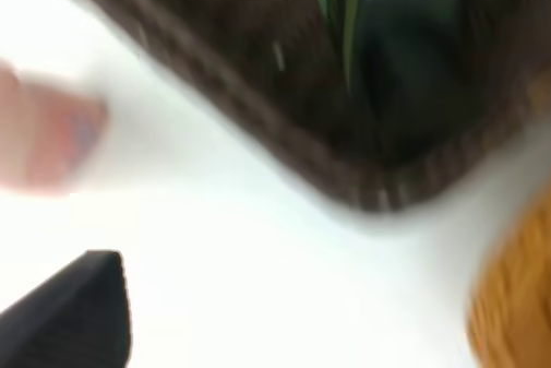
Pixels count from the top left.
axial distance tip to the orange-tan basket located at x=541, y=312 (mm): 135
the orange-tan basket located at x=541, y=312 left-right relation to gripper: right
